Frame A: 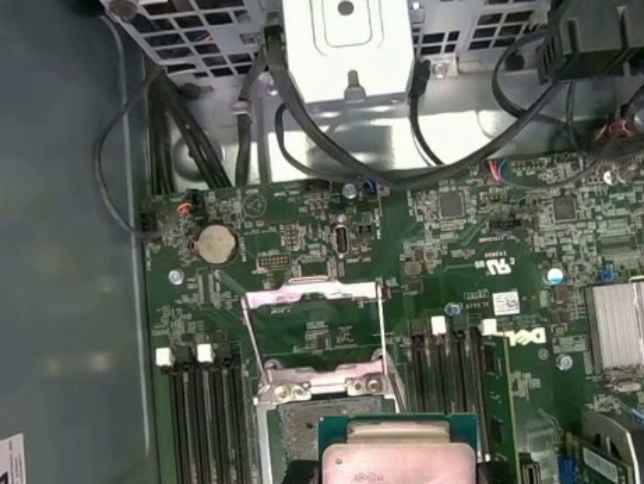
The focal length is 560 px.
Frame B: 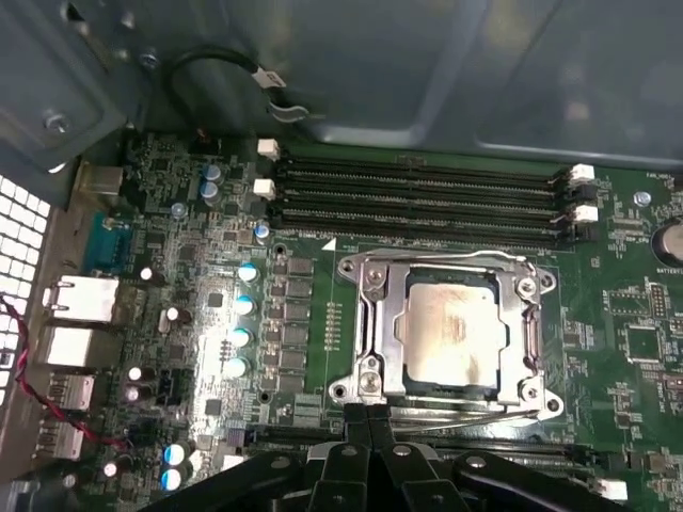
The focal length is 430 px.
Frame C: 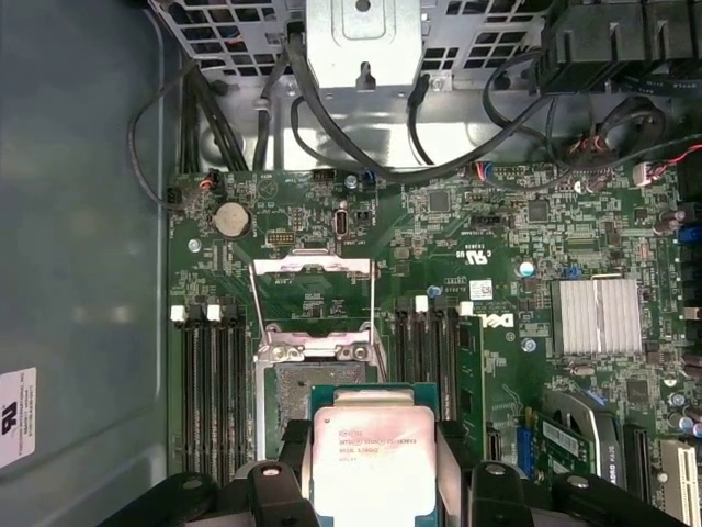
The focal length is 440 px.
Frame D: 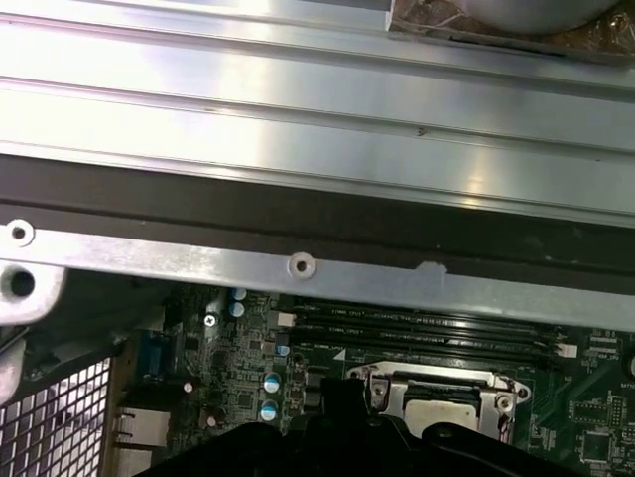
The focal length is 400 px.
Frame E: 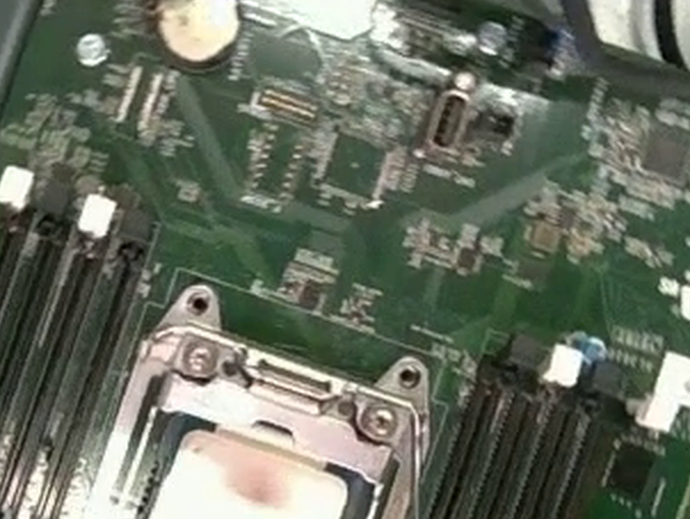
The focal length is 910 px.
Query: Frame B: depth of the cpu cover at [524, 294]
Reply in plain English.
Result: The distance between the lens and the cpu cover at [524, 294] is 19.0 cm.
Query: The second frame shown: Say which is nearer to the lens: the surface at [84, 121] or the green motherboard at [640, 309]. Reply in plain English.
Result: Of the surface at [84, 121] and the green motherboard at [640, 309], the lower depth value goes to the surface at [84, 121].
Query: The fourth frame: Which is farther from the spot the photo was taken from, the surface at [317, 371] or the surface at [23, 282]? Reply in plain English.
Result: Between the surface at [317, 371] and the surface at [23, 282], the greater distance from the camera belongs to the surface at [317, 371].
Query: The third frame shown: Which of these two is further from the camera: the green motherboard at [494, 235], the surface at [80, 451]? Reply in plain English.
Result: Of the two, the green motherboard at [494, 235] and the surface at [80, 451], the farther is the green motherboard at [494, 235].
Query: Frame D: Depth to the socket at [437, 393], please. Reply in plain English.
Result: As far as I can tell, the socket at [437, 393] is 21.2 cm from the camera.
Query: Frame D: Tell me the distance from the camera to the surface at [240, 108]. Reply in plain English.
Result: The range from the camera to the surface at [240, 108] is 24.4 cm.
